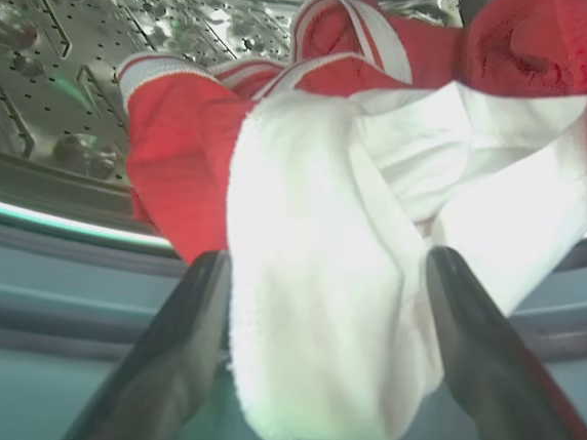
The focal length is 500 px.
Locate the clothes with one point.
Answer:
(389, 163)

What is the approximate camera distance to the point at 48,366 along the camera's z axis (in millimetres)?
121

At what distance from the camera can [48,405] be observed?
0.116 m

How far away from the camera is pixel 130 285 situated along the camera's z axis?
145 mm

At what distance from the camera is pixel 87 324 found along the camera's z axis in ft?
0.432

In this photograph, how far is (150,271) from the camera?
150 mm

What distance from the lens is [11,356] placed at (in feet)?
0.392

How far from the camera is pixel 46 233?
0.482 feet

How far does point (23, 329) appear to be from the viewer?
12.5 centimetres
